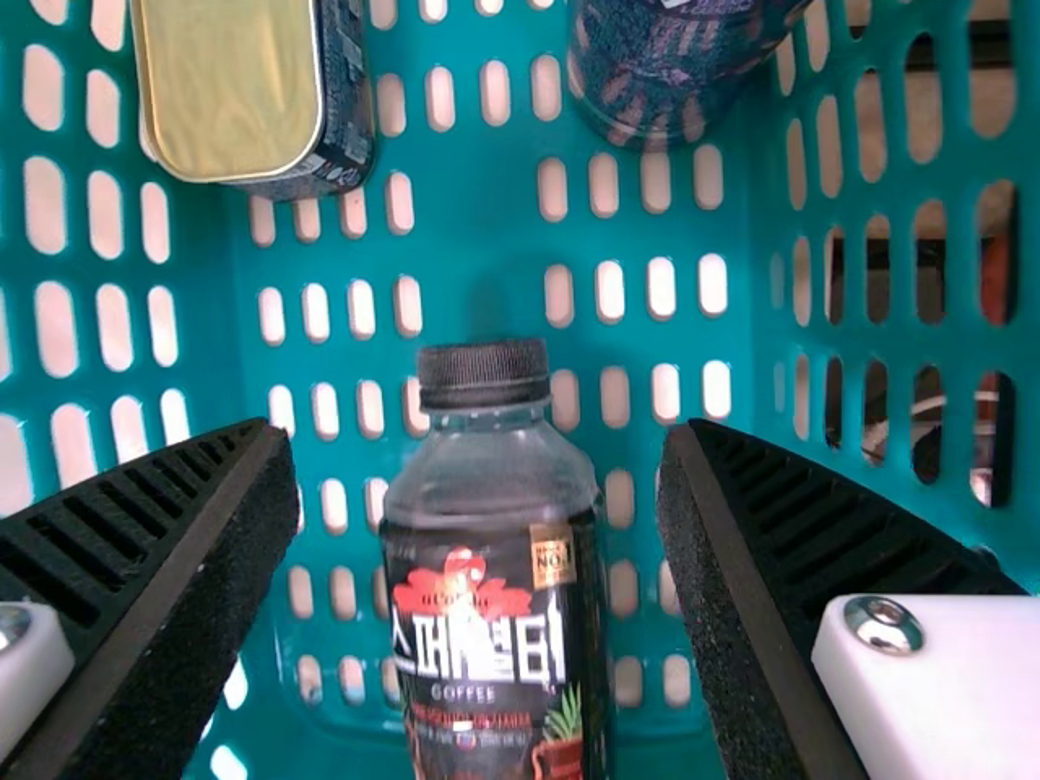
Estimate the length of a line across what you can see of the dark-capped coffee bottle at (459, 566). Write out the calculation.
Actual size ≈ 5.9 cm
Opposite edges: (385, 571), (597, 557)
Size in pixels = √((597 - 385)² + (571 - 557)²) = 212 px
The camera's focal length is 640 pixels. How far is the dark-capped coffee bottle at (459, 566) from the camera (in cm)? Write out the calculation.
Depth = focal length × actual size / size in pixels = 640 × 5.9 / 212 = 17.8 cm
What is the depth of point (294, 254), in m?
0.23
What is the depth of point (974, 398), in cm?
11.8
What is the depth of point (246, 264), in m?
0.24
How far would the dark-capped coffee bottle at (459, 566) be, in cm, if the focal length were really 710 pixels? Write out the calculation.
Depth = focal length × actual size / size in pixels = 710 × 5.9 / 212 = 19.8 cm
